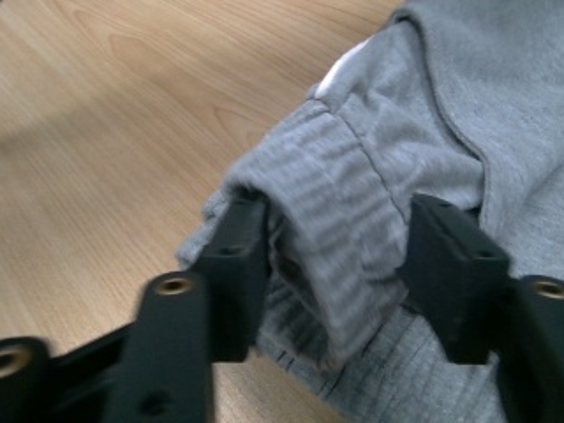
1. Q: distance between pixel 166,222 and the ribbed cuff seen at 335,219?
Looks like 0.105 m.
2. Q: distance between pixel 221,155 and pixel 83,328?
Looks like 0.099 m.
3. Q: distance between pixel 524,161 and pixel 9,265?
Looks like 0.232 m.
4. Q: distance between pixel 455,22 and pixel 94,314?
Looks like 0.220 m.
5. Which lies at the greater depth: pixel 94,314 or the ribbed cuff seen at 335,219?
I'd go with pixel 94,314.
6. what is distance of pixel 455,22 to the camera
I'd estimate 0.194 m.
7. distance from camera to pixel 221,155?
About 0.201 m.
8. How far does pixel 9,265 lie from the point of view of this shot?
0.178 m, roughly.
